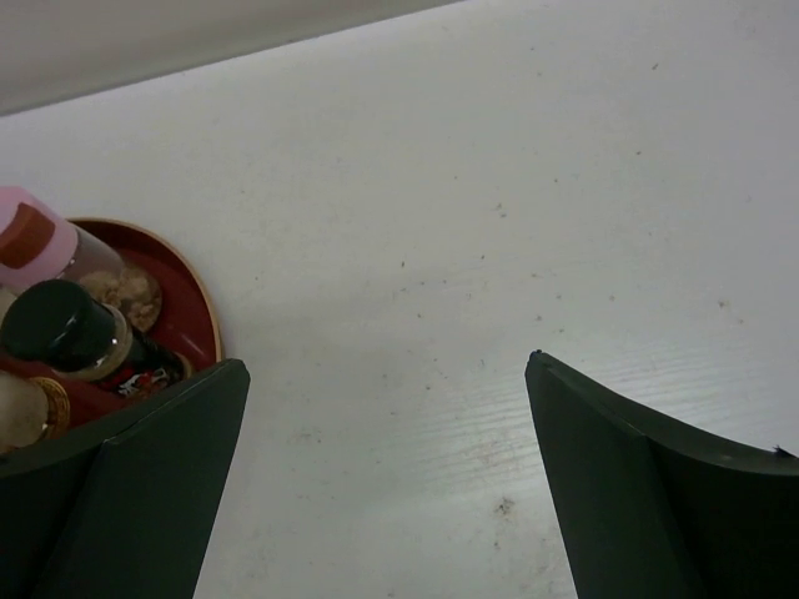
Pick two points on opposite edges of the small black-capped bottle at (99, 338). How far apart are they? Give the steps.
True size ≈ 3.7 cm
Edge pixels: (84, 379), (112, 307)
Size in the image = √((112 - 84)² + (379 - 307)²) = 77 px
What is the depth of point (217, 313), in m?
0.334
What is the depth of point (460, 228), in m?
0.334
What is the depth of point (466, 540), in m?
0.248
